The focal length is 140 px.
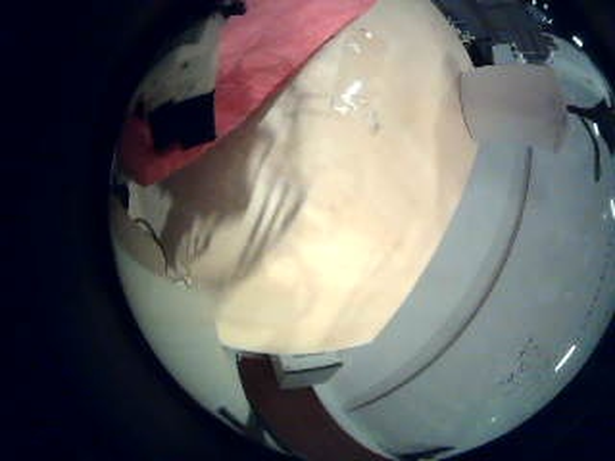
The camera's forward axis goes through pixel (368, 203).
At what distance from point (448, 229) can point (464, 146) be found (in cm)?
53.5

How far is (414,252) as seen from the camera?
0.236 metres

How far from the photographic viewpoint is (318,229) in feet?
0.429

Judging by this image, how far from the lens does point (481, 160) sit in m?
0.672

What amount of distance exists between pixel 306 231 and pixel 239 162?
81 millimetres

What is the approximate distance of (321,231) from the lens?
0.436 feet

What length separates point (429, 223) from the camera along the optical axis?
0.787 feet

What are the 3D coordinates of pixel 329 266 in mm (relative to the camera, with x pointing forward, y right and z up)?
(148, -44, -69)

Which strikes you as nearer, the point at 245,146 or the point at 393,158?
the point at 245,146

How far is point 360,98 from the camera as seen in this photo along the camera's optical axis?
118mm

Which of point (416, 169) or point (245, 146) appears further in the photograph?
point (416, 169)

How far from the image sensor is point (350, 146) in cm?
12.7

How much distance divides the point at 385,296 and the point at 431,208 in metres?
0.175

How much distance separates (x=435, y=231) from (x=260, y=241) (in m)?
0.271

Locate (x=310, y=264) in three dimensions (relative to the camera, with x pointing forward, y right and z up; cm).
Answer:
(13.4, -6.0, -6.2)

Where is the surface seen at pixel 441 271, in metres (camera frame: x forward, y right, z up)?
(0.619, 0.351, -0.337)

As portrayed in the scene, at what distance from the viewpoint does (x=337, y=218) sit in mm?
139

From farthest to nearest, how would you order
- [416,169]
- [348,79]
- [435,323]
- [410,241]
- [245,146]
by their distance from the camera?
[435,323] → [410,241] → [416,169] → [348,79] → [245,146]

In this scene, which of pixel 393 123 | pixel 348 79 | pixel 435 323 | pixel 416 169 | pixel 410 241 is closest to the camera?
pixel 348 79

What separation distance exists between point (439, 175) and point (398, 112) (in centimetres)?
12.5

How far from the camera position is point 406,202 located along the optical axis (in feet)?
0.622

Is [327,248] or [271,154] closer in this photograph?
[271,154]

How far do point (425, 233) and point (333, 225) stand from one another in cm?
17.2
